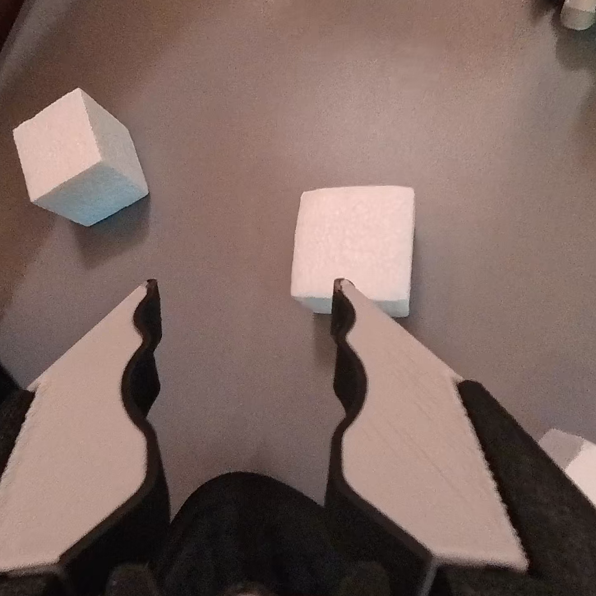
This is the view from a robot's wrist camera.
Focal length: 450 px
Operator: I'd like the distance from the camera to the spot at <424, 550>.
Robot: Approx. 6.3 cm.
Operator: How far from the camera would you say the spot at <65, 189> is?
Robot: Approx. 24.2 cm.
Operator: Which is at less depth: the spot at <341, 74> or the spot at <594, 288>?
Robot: The spot at <594, 288>.
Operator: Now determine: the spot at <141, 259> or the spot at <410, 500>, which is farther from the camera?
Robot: The spot at <141, 259>.
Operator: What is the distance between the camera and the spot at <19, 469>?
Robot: Approx. 6.7 cm.
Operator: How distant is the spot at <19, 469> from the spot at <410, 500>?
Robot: Approx. 6.3 cm.
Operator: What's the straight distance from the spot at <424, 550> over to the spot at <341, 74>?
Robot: Approx. 25.5 cm.
